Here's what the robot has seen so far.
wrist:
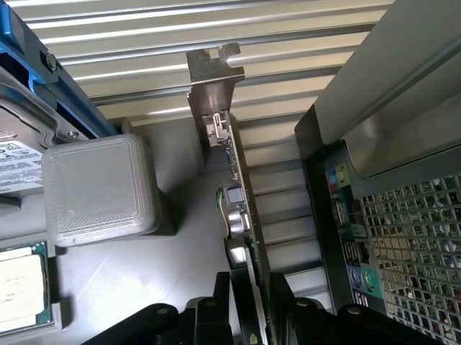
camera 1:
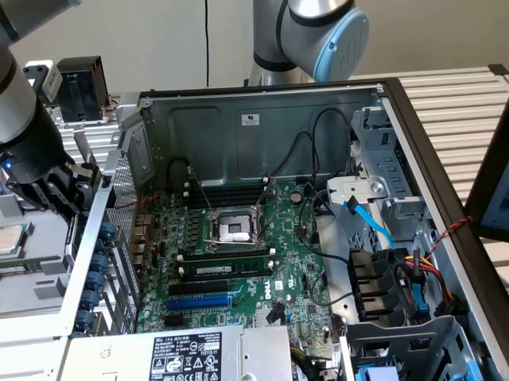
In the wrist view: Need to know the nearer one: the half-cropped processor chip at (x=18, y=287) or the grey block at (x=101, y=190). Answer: The grey block
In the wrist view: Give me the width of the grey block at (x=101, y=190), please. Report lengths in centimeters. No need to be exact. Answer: 3 centimeters
